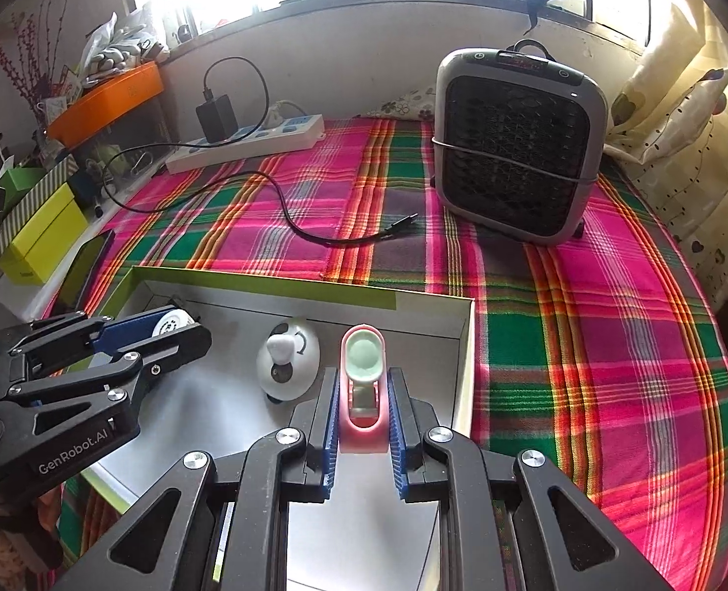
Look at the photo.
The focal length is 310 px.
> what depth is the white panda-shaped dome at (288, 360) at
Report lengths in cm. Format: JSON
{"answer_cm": 13.9}
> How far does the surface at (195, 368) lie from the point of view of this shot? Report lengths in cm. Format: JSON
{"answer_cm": 16.4}
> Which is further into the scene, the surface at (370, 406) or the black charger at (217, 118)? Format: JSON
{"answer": "black charger at (217, 118)"}
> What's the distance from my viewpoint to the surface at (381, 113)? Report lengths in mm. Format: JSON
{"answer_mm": 394}
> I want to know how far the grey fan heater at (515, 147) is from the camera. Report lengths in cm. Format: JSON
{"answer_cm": 15.7}
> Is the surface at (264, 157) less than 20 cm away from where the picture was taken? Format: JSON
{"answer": false}
